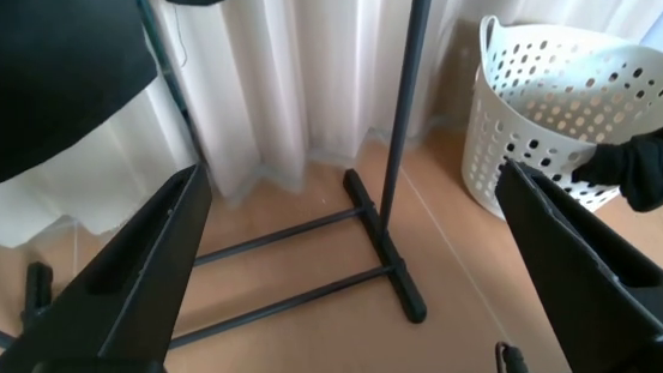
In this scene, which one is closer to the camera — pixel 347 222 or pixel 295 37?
pixel 295 37

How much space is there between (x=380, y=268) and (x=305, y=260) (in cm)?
17.7

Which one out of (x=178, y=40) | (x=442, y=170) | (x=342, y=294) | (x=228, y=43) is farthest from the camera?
(x=442, y=170)

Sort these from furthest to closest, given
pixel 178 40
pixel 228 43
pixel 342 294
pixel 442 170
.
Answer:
pixel 442 170
pixel 342 294
pixel 228 43
pixel 178 40

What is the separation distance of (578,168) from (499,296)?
0.32m

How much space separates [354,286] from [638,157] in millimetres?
591

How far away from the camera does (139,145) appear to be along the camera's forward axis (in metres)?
0.84

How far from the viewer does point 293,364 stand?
78.5 centimetres

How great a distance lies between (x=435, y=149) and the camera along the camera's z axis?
1.13 metres

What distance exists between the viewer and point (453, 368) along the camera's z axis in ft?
2.56

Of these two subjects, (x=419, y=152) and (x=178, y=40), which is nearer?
(x=178, y=40)

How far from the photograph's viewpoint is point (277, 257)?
3.037ft

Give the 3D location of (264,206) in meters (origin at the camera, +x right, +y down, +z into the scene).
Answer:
(-0.175, 0.052, 1.015)

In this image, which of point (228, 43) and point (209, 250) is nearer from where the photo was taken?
point (228, 43)

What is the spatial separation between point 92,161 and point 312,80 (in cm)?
50.8

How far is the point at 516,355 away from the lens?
58.3cm

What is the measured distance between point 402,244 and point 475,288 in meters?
0.19

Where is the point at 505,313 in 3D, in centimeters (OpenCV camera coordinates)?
(37.6, 27.6, 84.7)

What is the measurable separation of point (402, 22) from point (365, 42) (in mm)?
113

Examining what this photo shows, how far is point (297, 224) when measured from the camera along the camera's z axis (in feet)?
3.23

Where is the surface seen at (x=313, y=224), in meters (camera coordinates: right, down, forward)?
(-0.045, 0.093, 0.957)

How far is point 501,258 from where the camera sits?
3.036ft

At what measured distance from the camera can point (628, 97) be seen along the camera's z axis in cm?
91.9
